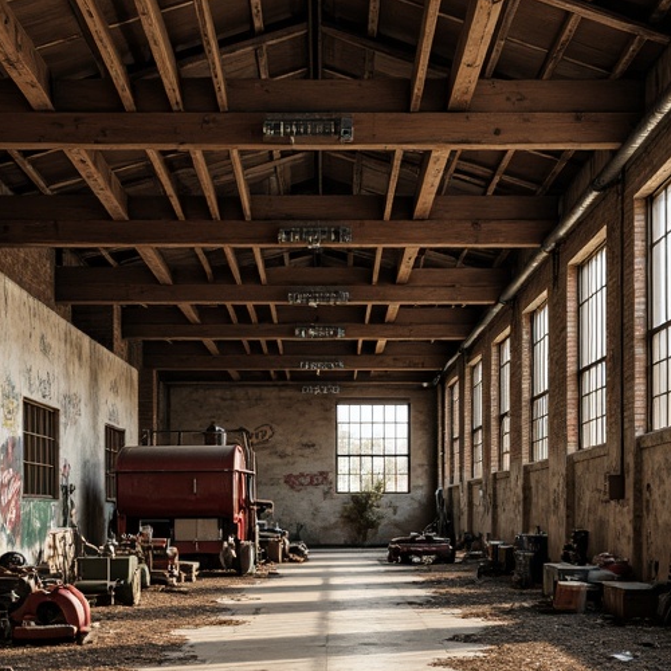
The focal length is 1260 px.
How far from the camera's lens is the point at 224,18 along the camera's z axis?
52.5 ft

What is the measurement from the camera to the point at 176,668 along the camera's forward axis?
36.2 feet

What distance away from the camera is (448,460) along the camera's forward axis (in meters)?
40.9

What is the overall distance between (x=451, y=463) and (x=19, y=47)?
2924 centimetres

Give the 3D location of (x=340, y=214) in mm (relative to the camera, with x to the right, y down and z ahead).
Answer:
(76, -1925, 20004)

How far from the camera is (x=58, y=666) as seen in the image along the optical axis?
36.4 ft

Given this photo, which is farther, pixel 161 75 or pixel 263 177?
pixel 263 177

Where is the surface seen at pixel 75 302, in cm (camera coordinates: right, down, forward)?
(-520, -66, 2525)

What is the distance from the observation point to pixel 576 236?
20.6 meters

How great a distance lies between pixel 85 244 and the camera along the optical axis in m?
19.8

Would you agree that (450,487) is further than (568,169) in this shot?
Yes

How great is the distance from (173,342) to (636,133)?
2403 cm

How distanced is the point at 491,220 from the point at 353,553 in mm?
17421

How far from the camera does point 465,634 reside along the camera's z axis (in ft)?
44.6

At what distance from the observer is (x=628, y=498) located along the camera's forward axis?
17.3 m

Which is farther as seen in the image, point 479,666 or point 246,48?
point 246,48

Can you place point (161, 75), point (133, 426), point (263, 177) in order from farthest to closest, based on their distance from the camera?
1. point (133, 426)
2. point (263, 177)
3. point (161, 75)

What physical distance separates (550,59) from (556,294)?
23.0 ft

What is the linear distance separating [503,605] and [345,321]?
17.2 meters

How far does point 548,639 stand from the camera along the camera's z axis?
1293 cm

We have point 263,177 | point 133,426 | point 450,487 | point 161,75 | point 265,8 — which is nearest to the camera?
point 161,75

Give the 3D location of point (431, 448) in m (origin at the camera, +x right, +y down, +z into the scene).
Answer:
(3.37, 3.98, 44.30)

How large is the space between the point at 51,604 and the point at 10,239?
7844mm
